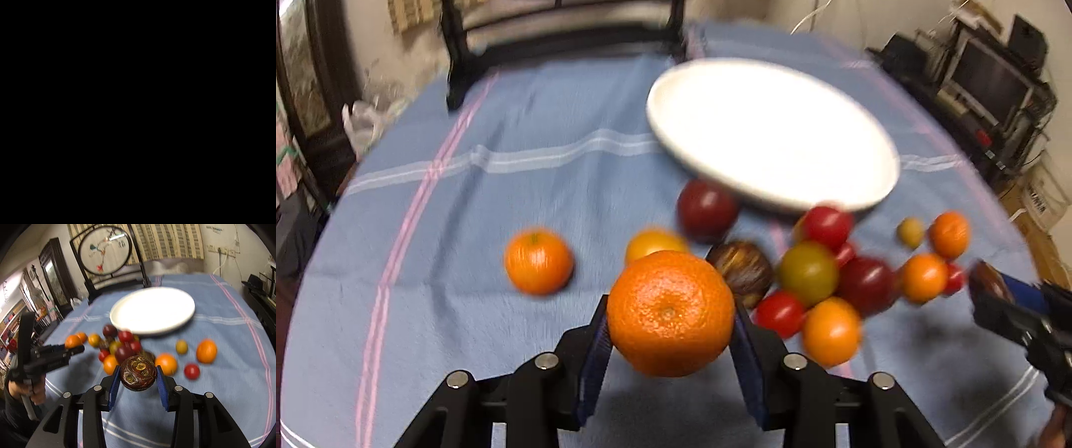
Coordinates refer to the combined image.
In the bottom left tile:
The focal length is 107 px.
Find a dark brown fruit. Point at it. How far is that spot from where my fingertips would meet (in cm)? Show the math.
Where the fingertips would meet: pixel (139, 370), depth ≈ 12.9 cm
Dark brown fruit: pixel (138, 373), depth ≈ 10.5 cm
Forward = object depth - fingertip depth = 10.5 - 12.9 = -2.4 cm
Right of the fingertips ≈ -0.1 cm
Down from the fingertips ≈ -0.4 cm
Total distance = √(forward² + right² + down²) = √((-2.4)² + (-0.1)² + (-0.4)²) = 2.4 cm
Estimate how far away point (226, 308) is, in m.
0.25
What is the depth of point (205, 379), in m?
0.15
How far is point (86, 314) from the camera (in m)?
0.45
